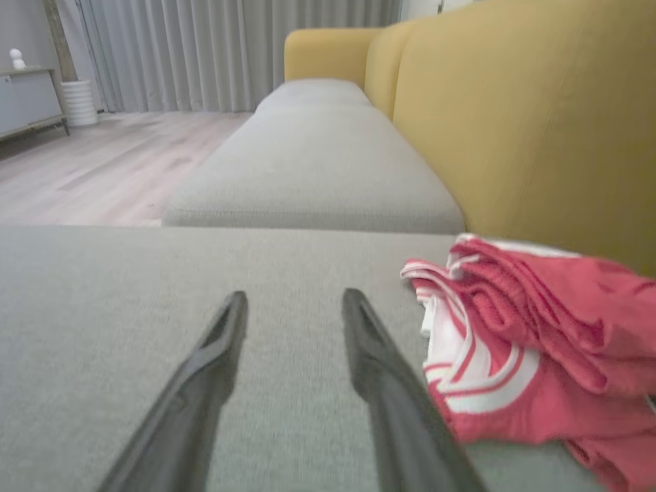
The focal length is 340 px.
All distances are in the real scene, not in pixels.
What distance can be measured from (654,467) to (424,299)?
16.7 cm

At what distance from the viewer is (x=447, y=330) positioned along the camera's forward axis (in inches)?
10.03

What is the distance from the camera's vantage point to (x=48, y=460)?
160 mm

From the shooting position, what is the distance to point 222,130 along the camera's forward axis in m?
2.697

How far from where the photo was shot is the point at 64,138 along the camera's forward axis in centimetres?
244.0

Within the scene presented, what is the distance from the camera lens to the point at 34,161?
1.927m

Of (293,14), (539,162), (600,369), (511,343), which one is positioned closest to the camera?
(600,369)

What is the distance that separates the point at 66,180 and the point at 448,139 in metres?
1.831

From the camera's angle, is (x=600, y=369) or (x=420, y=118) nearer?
(x=600, y=369)

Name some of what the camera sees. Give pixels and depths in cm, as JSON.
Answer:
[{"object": "garment", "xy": [544, 335], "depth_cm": 21.9}]

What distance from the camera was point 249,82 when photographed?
334.7 cm

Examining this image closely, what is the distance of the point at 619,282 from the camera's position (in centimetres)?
28.1

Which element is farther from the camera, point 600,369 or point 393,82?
point 393,82

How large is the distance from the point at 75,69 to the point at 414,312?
370.6cm

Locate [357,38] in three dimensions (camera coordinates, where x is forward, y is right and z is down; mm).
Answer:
(2450, 195, -1420)

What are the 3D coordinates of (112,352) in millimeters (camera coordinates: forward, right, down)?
(224, -156, 77)

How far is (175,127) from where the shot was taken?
2.782 meters

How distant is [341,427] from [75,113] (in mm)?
3502
